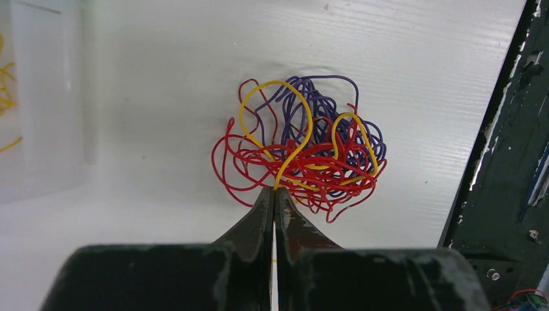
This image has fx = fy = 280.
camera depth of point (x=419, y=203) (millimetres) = 251
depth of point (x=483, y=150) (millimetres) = 242
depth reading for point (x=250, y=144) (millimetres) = 216
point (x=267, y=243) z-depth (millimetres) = 77
